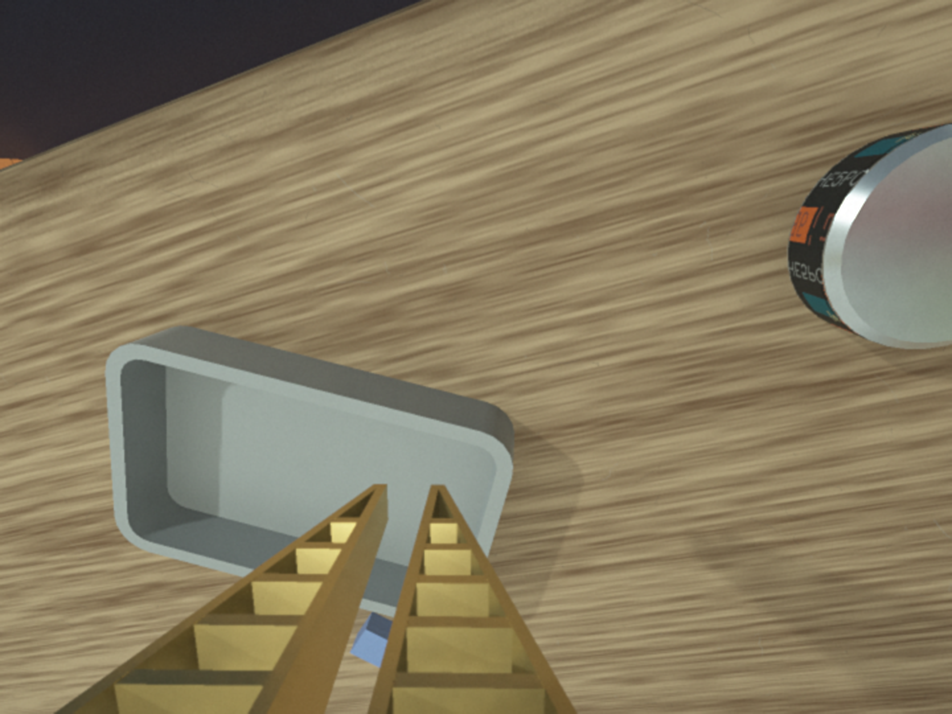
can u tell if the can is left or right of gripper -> right
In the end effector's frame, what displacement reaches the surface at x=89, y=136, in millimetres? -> left: 172 millimetres, then up: 134 millimetres, then forward: 111 millimetres
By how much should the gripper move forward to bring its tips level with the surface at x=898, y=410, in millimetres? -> approx. 93 millimetres
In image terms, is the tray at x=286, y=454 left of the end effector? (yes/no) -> yes
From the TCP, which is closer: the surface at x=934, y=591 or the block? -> the block
